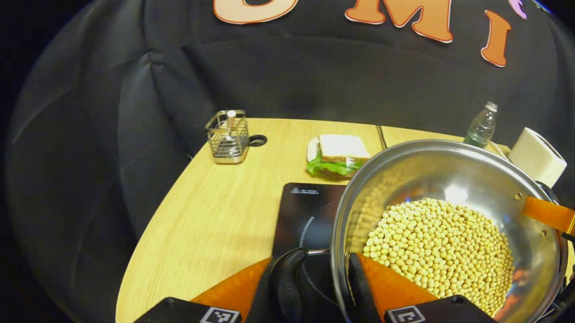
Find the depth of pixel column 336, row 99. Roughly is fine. Looks like 59 centimeters.
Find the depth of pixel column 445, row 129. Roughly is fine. Looks like 60 centimeters.
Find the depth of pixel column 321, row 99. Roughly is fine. Looks like 60 centimeters.
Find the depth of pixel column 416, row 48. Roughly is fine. Looks like 43 centimeters.
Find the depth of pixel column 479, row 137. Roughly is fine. Looks like 33 centimeters.
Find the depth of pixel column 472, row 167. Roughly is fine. Looks like 18 centimeters.
